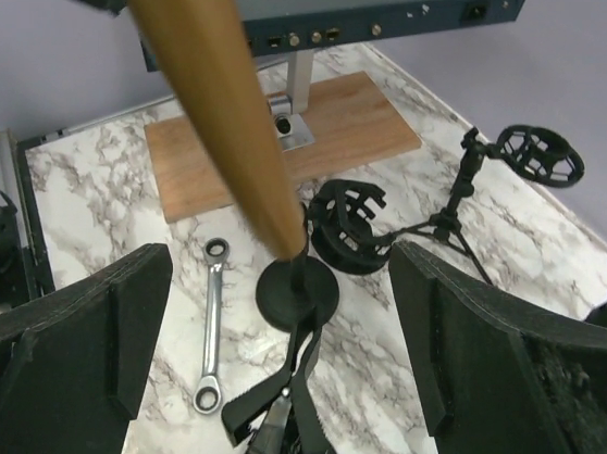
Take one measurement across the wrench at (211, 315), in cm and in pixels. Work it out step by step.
Physical size ≈ 23.2 cm
Endpoints: (206, 414), (216, 238)
Size in the image = √((216 - 206)² + (414 - 238)²) = 176 px
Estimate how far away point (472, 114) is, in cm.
77.6
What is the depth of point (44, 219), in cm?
65.1
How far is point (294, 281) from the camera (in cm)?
53.7
